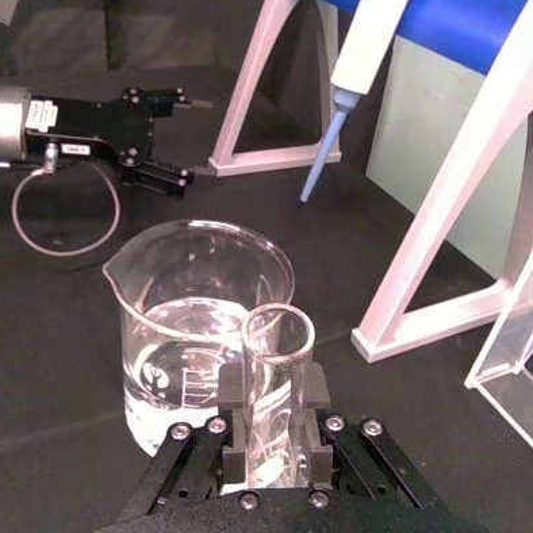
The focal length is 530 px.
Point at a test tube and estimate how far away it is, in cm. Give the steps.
Location: (277, 333)
Edges: (244, 396), (305, 396)
Apparent size = 305 - 244 = 61 px
Real size ≈ 1.6 cm
Depth = focal length × real size / apparent size = 530 × 1.6 / 61 = 13.9 cm
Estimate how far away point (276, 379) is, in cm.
13.4
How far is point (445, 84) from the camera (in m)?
0.83
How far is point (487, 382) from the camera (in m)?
0.38
